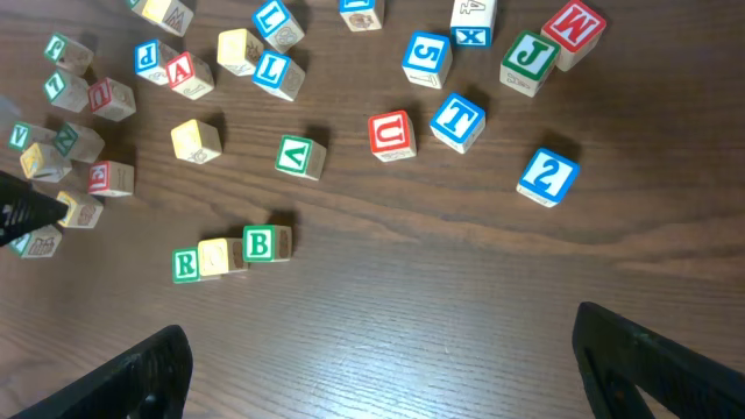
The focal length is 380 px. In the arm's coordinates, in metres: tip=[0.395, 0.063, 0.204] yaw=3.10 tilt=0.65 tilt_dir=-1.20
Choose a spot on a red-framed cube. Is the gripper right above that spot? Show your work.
Red-framed cube: pixel (389, 126)
Going straight down, the gripper lands at: (447, 293)
Error right in the picture ≈ -0.038 m
Error up in the picture ≈ 0.127 m
Picture right, in the arm's axes = (cos(yaw), sin(yaw)) = (cos(3.10), sin(3.10)) = (-0.999, 0.042)
Picture up, in the arm's axes = (-sin(yaw), cos(yaw)) = (-0.042, -0.999)
Move = error right · picture right + error up · picture up = -0.038 · (-0.999, 0.042) + 0.127 · (-0.042, -0.999) = (0.033, -0.128) m
New position = tip + move = (0.395, 0.063) + (0.033, -0.128) = (0.428, -0.065) m
Distance to move = √(0.033² + (-0.128)²) = 0.132 m
Lined up (within 0.02 m)? 0.132 ≥ 0.02, so no
